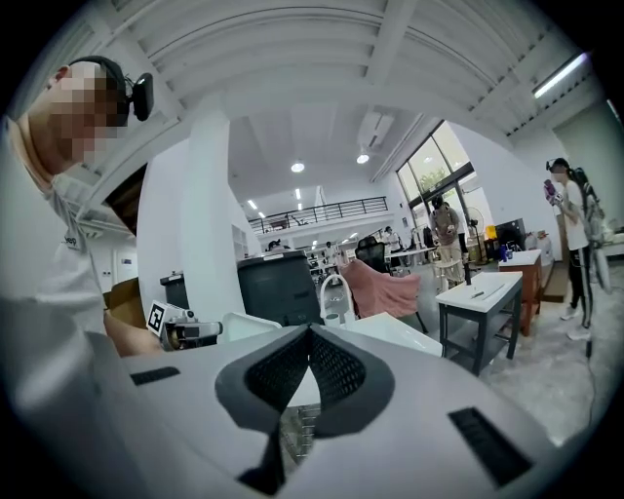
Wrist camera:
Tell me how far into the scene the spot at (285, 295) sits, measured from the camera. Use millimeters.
About 956 millimeters.
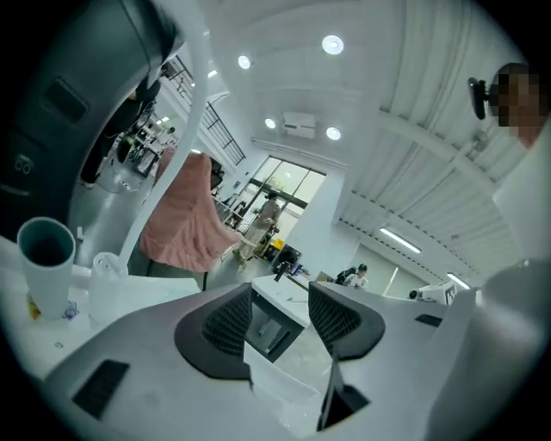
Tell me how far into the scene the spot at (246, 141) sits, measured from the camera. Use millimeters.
About 6215 millimeters.
